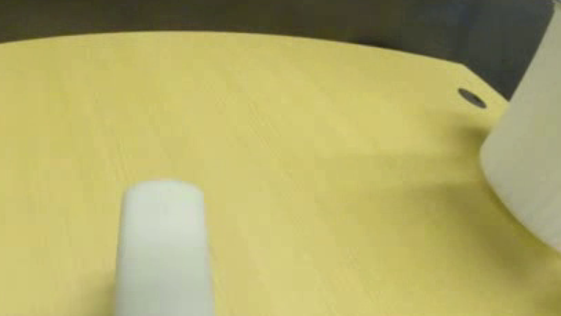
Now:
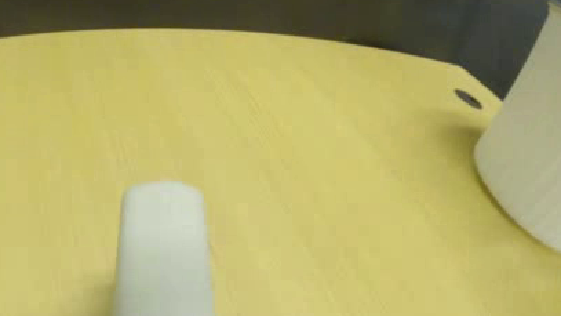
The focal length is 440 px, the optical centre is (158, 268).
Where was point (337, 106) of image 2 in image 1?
[338, 108]
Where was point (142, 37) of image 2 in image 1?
[139, 40]
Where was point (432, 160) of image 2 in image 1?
[435, 161]
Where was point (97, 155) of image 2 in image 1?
[94, 163]
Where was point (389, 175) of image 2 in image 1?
[393, 178]
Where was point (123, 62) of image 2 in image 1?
[120, 66]
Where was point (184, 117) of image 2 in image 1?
[182, 122]
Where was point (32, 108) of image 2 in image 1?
[28, 115]
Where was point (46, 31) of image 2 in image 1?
[41, 35]
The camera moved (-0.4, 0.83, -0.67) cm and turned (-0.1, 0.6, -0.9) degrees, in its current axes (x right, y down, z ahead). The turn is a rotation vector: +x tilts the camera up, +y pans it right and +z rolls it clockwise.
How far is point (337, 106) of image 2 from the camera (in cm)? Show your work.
Match in image 1: (338, 108)
Lens distortion: too large to triangulate
Depth ≈ 46.8 cm
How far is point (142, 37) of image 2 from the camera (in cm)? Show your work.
Match in image 1: (139, 40)
Lens distortion: too large to triangulate
Depth ≈ 50.9 cm
